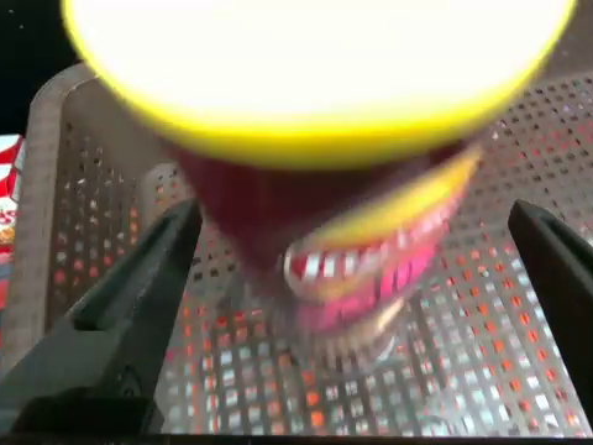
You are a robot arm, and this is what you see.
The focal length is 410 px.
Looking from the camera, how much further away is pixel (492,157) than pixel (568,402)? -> roughly 0.074 m
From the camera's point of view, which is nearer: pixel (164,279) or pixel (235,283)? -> pixel (164,279)
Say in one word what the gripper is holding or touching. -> Nothing
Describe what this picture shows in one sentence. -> A blurry, dark red container with a yellow-edged white top stands in a grey perforated basket between two open black gripper fingers.
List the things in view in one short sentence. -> A container with a colourful label, a grey perforated basket, two dark gripper fingers and part of a red and white package are in view.
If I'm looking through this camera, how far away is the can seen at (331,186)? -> roughly 0.060 m
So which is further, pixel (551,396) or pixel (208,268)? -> pixel (208,268)
